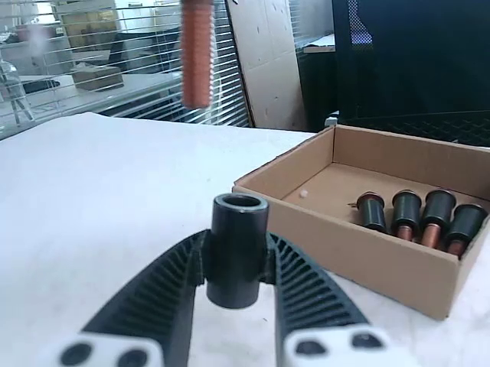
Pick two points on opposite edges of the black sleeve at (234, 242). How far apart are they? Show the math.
Real size ~ 4.2 cm
Edges: (232, 308), (236, 193)
Apparent size = sqrt((236 - 232)**2 + (308 - 193)**2) = 115 px
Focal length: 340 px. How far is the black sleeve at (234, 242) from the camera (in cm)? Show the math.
Distance from the camera = focal length * real size / apparent size = 340 * 4.2 / 115 = 12.4 cm
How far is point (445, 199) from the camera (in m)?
0.257
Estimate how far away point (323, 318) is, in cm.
8.5
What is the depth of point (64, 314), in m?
0.239
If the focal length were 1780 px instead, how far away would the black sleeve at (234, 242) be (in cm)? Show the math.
Distance from the camera = focal length * real size / apparent size = 1780 * 4.2 / 115 = 65.0 cm
